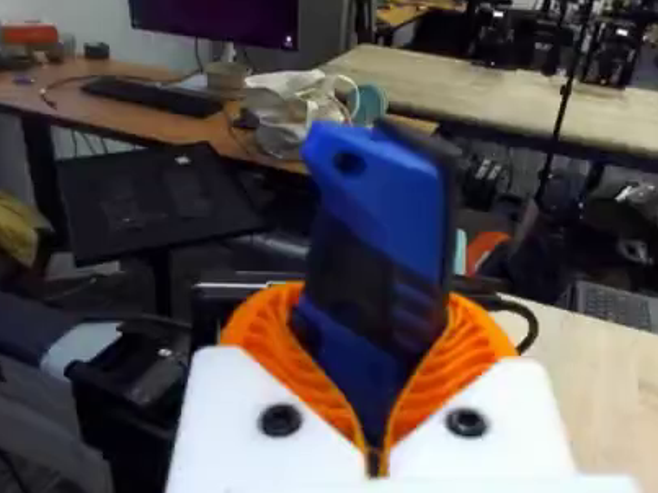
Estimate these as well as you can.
- the depth at pixel 590,472? (in m)
= 0.59
- the depth at pixel 529,235? (in m)
= 1.13
- the depth at pixel 211,49? (in m)
= 2.41
- the depth at pixel 311,79? (in m)
= 1.50
- the depth at pixel 123,10? (in m)
= 2.39
- the depth at pixel 537,103? (in m)
= 2.08
